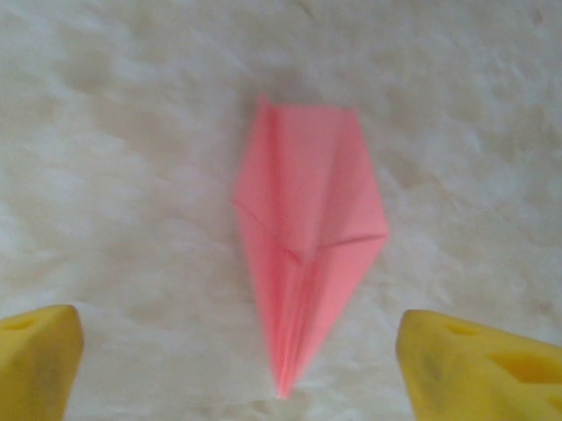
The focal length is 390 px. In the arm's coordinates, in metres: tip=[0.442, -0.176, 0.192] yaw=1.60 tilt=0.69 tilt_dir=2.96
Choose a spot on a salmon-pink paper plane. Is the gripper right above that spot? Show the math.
Salmon-pink paper plane: pixel (310, 216)
Spot straight below the gripper: (194, 290)
Gap right in the picture ≈ 0.077 m
Gap up in the picture ≈ 0.051 m
Picture right, in the arm's axes = (cos(yaw), sin(yaw)) = (cos(1.60), sin(1.60)) = (-0.029, 1.000)
Picture up, in the arm's axes = (-sin(yaw), cos(yaw)) = (-1.000, -0.029)
Move = gap right * picture right + gap up * picture up = 0.077 * (-0.029, 1.000) + 0.051 * (-1.000, -0.029) = (-0.053, 0.076) m
Goal = tip + move = (0.442, -0.176) + (-0.053, 0.076) = (0.389, -0.100) m
Distance to move = sqrt((-0.053)^2 + 0.076^2) = 0.093 m
Lined up (within 0.02 m)? 0.093 >= 0.02, so no
